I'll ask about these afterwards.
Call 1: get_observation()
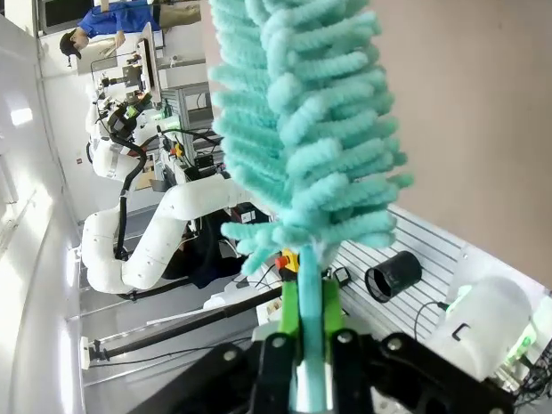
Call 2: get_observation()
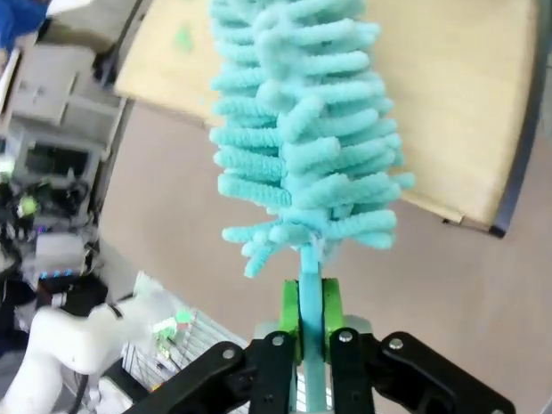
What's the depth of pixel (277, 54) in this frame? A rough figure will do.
About 0.1 metres
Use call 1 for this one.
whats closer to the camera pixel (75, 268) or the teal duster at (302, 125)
The teal duster at (302, 125)
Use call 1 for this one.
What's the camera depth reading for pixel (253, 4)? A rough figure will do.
About 0.1 metres
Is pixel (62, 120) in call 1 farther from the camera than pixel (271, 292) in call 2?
Yes
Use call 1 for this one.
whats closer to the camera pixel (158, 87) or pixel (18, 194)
Pixel (158, 87)
